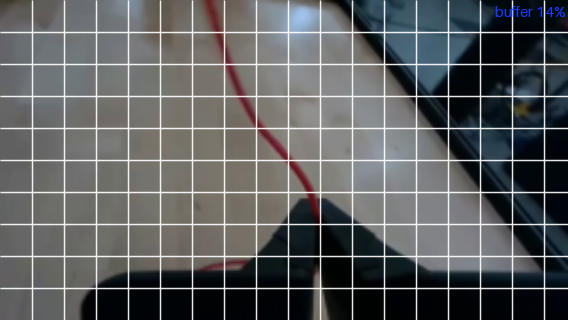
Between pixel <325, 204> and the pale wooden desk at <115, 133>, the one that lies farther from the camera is the pale wooden desk at <115, 133>.
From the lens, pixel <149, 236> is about 0.206 metres away.
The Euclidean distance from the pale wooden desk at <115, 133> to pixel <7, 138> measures 0.074 metres.
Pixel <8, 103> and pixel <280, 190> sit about 0.246 metres from each other.
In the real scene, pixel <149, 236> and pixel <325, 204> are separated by 0.160 metres, point to point.
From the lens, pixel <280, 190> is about 0.265 metres away.
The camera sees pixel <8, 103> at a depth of 0.244 metres.
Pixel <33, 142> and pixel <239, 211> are 0.173 metres apart.
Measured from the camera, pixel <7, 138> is 0.224 metres away.
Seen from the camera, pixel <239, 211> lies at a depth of 0.240 metres.
